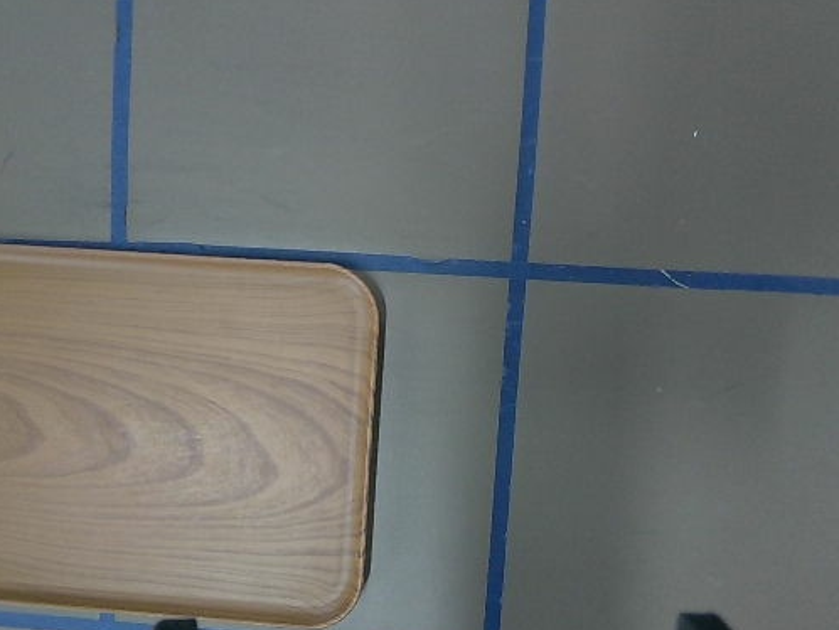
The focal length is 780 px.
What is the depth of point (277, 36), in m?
0.466
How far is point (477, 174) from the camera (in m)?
0.467
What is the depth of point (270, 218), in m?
0.475
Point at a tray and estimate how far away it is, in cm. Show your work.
Pixel: (125, 428)
Endpoints: (110, 608), (132, 253)
Size in the image = sqrt((132 - 110)**2 + (608 - 253)**2) = 356 px
Real size ~ 22.5 cm
Depth = focal length * real size / size in the image = 780 * 22.5 / 356 = 49.3 cm
